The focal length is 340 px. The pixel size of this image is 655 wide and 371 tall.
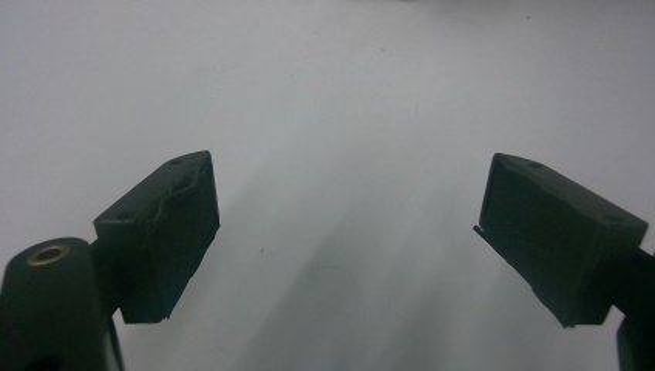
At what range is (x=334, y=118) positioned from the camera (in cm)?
16.8

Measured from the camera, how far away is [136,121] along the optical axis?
18.2 cm

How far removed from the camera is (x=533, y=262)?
0.266ft

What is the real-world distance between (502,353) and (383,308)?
40 millimetres

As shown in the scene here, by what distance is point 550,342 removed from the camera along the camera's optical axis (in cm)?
10.8

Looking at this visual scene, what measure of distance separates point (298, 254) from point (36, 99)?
195mm

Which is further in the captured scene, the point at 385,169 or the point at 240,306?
the point at 385,169

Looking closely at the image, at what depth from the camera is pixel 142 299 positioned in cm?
6.9

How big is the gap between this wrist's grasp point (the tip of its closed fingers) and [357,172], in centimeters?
4.3

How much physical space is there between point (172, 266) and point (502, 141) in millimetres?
141

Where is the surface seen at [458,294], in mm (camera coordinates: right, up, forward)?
(46, -39, 119)

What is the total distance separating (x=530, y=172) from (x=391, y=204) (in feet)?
0.20

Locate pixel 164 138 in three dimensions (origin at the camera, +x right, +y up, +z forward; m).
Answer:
(-0.084, 0.025, 0.173)

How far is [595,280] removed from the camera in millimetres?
68

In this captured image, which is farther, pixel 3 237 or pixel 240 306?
pixel 3 237

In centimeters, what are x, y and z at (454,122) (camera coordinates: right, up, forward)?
(6.0, 3.0, 15.8)

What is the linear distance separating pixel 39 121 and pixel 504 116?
25.1cm

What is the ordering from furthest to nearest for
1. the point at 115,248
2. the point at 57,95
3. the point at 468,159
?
the point at 57,95 > the point at 468,159 > the point at 115,248

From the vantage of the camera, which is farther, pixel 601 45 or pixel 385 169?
pixel 601 45

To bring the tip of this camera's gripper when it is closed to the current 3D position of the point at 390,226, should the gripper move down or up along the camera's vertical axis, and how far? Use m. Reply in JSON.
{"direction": "down", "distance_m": 0.021}

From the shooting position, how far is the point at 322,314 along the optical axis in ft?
0.39

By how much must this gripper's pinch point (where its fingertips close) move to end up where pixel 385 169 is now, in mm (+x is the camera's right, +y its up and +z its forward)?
(21, 3, 41)

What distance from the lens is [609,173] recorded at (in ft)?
0.45

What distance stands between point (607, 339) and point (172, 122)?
0.670 ft

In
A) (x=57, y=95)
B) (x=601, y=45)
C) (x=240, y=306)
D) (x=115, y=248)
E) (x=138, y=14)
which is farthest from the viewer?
(x=138, y=14)

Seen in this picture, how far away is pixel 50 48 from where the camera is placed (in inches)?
8.97

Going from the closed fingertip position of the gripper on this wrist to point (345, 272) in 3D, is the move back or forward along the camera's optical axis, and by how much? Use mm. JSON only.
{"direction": "forward", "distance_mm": 19}
